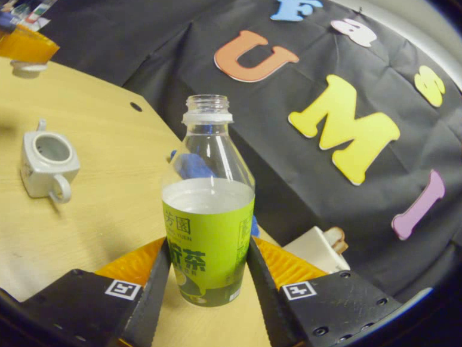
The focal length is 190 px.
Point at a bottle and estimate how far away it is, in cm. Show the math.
Location: (209, 184)
Edge pixels: (162, 200), (253, 200)
Size in the image = 253 - 162 = 91 px
Actual size: about 5.5 cm
Distance = focal length * actual size / size in the image = 190 * 5.5 / 91 = 11.5 cm
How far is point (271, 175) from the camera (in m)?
0.60
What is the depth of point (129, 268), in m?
0.09
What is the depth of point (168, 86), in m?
0.81
